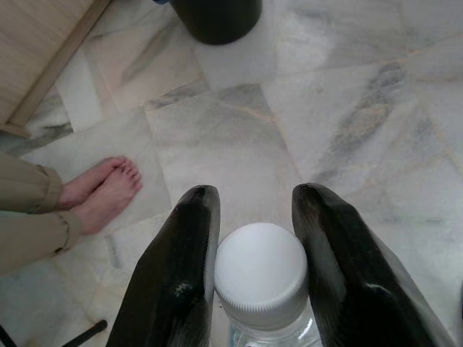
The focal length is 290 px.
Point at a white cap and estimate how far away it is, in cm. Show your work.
Pixel: (261, 262)
Edges: (259, 222), (262, 329)
Apparent span = √((262 - 259)² + (329 - 222)²) = 107 px
True span ≈ 2.9 cm
Depth = focal length · true span / apparent span = 290 · 2.9 / 107 = 7.9 cm
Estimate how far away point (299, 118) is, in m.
0.747
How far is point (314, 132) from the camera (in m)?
0.731
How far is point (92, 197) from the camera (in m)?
0.749
